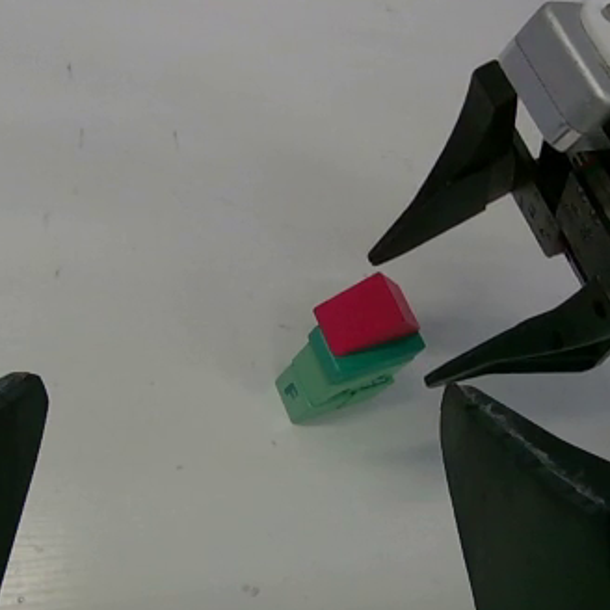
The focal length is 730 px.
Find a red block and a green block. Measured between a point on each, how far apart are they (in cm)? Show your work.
Red block: pixel (365, 317), depth: about 37.5 cm
Green block: pixel (376, 361), depth: about 39.1 cm
Gap in the image plane: about 2.5 cm
Depth gap = 39.1 - 37.5 = 1.6 cm
Distance = sqrt(gap in the image plane^2 + depth gap^2) = sqrt(2.5^2 + 1.6^2) = 3.0 cm
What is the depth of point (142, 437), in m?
0.41
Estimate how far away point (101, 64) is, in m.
0.51
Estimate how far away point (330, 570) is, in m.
0.41
